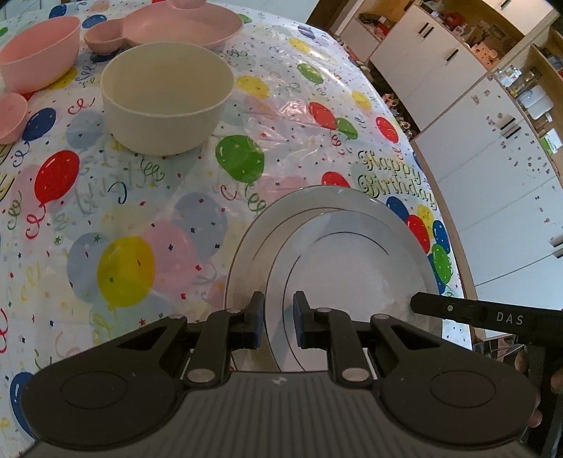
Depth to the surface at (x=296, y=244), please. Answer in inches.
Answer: ~7.1 inches
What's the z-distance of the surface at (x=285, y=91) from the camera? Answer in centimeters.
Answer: ~30.1 centimeters
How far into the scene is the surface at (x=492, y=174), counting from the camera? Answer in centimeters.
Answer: ~128.9 centimeters
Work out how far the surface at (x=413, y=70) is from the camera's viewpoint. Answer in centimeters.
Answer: ~168.3 centimeters
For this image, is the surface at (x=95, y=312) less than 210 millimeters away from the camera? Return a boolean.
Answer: True
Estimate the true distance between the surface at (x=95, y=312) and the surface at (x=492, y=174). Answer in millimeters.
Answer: ~1978 millimeters
